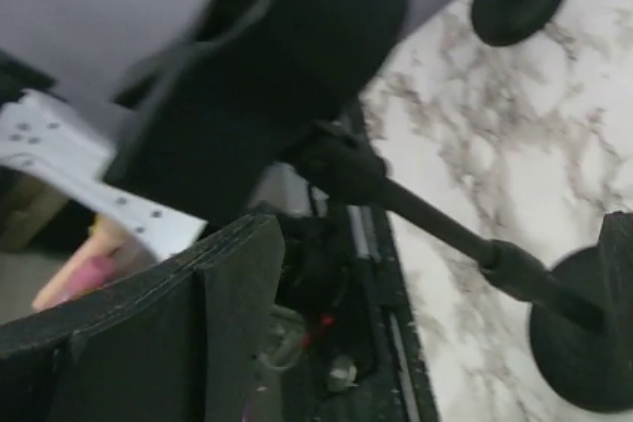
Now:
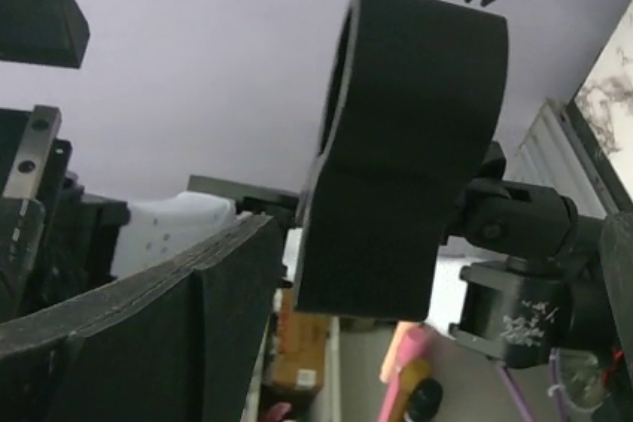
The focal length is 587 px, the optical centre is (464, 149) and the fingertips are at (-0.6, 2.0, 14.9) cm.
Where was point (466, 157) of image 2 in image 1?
[337, 93]
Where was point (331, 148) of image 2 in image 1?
[231, 38]
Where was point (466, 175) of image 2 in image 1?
[320, 107]
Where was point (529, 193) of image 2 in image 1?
[355, 142]
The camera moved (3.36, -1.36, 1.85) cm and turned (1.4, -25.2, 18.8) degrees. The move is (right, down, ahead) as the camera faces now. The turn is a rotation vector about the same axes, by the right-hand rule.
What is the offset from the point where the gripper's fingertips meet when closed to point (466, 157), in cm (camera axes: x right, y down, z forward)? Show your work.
In image 1: (337, 93)
Lens distortion: small
Without the rotation = (337, 93) rotated by (-1.4, 25.2, -18.8) degrees = (586, 109)
Disparity in x = 586 − 466 = 120 px
Pixels from centre = 586 − 464 = 122 px
Depth = (focal length × move right − pixels from centre × move ahead) / disparity = (587 × 3.36 − 122 × 1.85) / 120 = (1972.32 − 225.7) / 120 = 1746.62 / 120 = 14.6 cm
Right of the camera = (x − centre x) × depth / focal length = (466 − 464) × 14.6 / 587 = 0.0 cm
Down from the camera = (y − centre y) × depth / focal length = (157 − 149) × 14.6 / 587 = 0.2 cm
From the fingertips = (right, down, depth) − fingertips = (0.0, 0.2, 14.6) − (-0.6, 2.0, 14.9) = (0.6, -1.8, -0.3) cm
Between the fingers? maybe
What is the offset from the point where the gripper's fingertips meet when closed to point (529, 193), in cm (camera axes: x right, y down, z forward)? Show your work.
In image 1: (355, 142)
Lens distortion: small
Without the rotation = (355, 142) rotated by (-1.4, 25.2, -18.8) degrees = (619, 149)
Disparity in x = 619 − 529 = 90 px
Pixels from centre = 619 − 464 = 155 px
Depth = (focal length × move right − pixels from centre × move ahead) / disparity = (587 × 3.36 − 155 × 1.85) / 90 = (1972.32 − 286.75) / 90 = 1685.57 / 90 = 18.7 cm
Right of the camera = (x − centre x) × depth / focal length = (529 − 464) × 18.7 / 587 = 2.1 cm
Down from the camera = (y − centre y) × depth / focal length = (193 − 149) × 18.7 / 587 = 1.4 cm
From the fingertips = (right, down, depth) − fingertips = (2.1, 1.4, 18.7) − (-0.6, 2.0, 14.9) = (2.7, -0.6, 3.8) cm
Between the fingers? no
